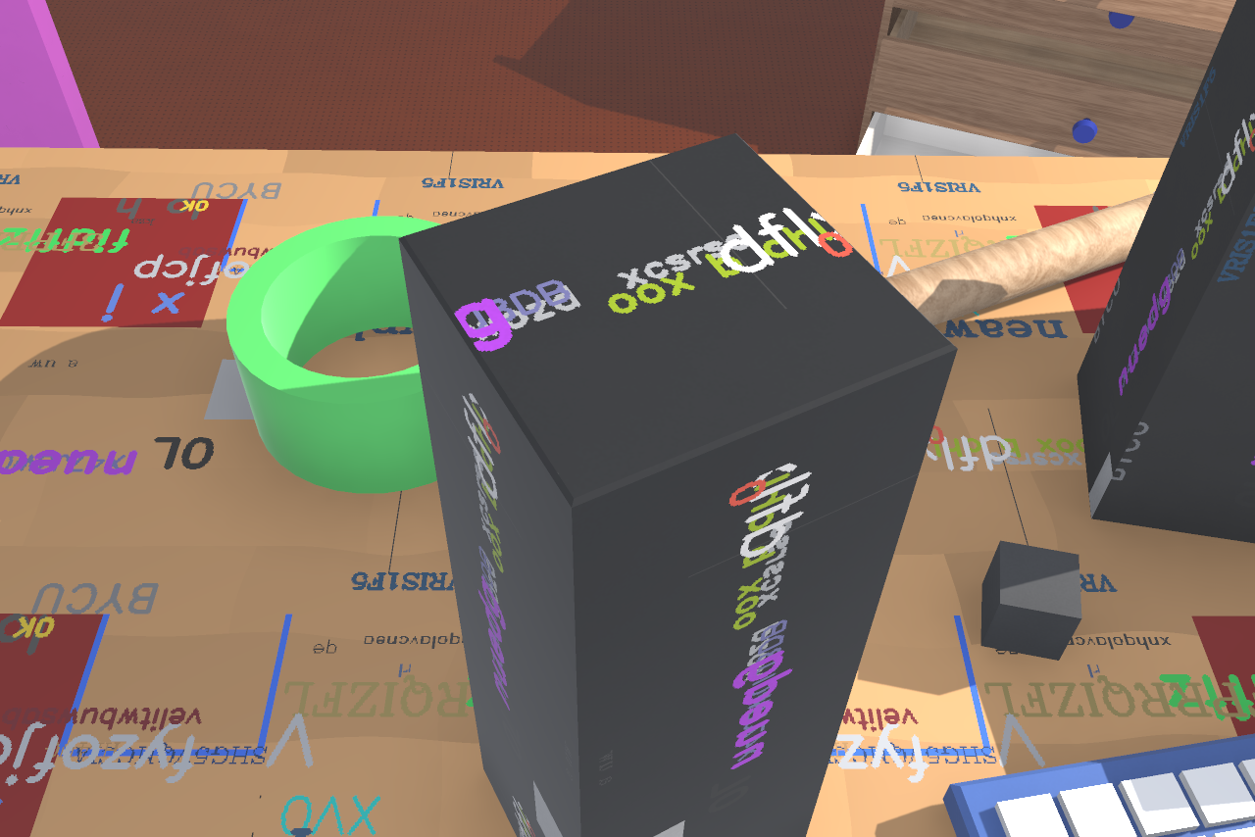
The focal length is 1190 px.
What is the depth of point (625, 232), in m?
0.21
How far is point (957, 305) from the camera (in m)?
0.48
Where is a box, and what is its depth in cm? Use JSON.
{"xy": [667, 487], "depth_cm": 17.8}
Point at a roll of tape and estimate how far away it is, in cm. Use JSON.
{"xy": [308, 318], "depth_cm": 46.5}
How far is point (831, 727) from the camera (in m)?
0.28
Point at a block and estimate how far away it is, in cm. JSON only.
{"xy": [1030, 600], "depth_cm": 37.5}
